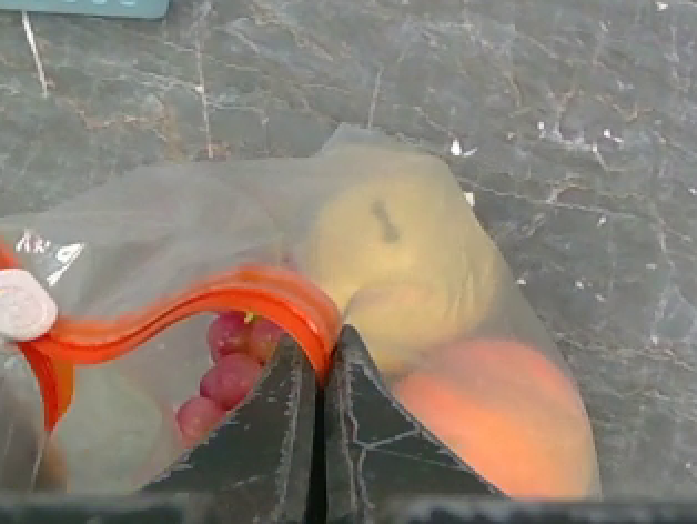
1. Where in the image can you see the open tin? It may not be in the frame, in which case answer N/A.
N/A
